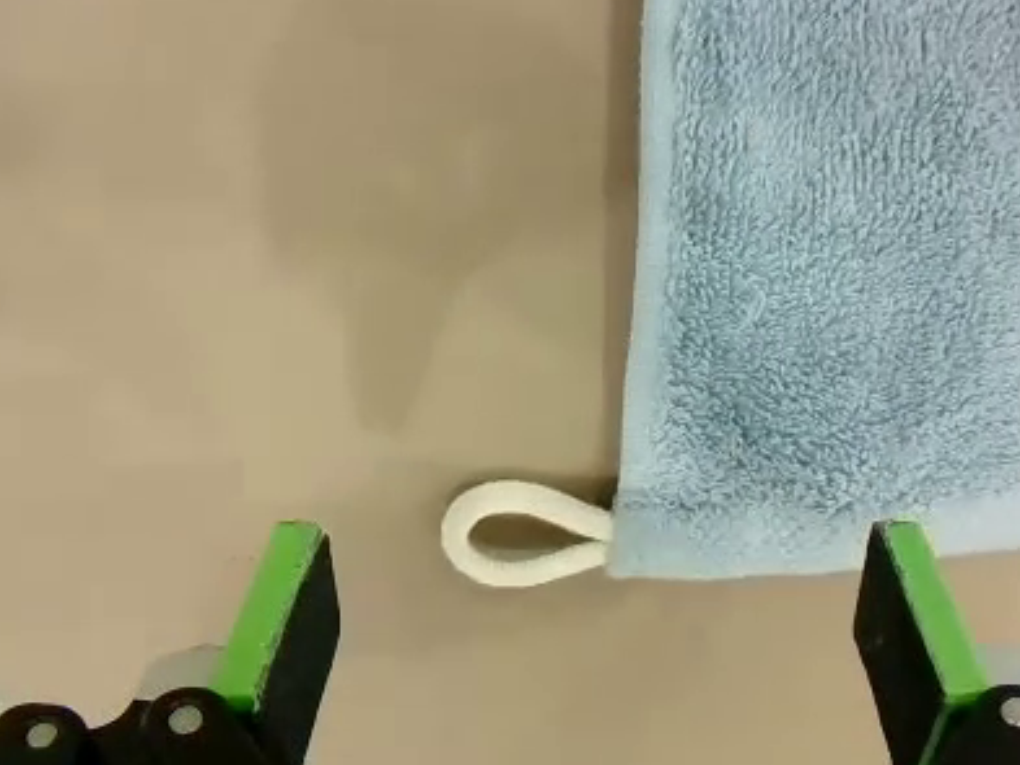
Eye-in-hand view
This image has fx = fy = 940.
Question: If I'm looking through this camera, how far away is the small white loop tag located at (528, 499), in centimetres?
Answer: 17.1cm.

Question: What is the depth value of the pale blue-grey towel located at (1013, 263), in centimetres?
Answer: 15.8cm.

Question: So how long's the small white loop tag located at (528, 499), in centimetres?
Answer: 3.2cm.

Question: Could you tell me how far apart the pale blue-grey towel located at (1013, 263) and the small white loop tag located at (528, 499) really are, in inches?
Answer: 3.9in.

